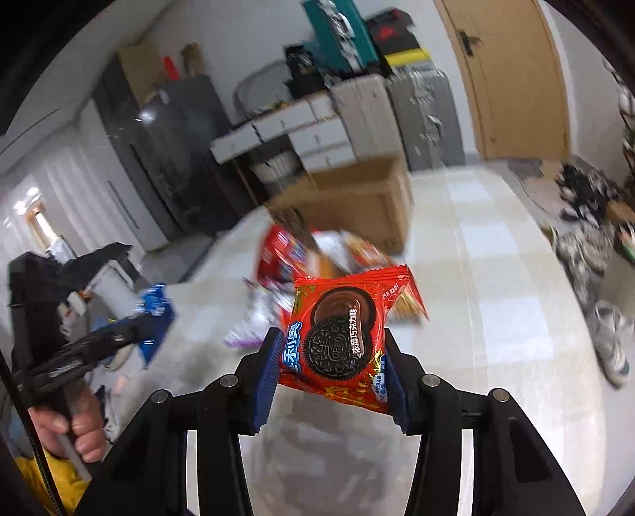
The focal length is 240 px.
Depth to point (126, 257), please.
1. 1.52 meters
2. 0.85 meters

1

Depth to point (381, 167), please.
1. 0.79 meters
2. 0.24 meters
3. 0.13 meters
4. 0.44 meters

4

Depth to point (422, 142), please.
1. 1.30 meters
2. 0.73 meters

1

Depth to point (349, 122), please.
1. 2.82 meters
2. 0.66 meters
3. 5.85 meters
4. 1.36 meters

4

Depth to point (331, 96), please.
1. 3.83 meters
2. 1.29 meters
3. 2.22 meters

2

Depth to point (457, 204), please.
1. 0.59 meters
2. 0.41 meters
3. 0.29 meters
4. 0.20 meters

2

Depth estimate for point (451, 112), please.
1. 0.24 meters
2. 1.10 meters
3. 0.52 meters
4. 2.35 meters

2

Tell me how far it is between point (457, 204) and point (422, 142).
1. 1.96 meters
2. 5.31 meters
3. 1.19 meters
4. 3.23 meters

3

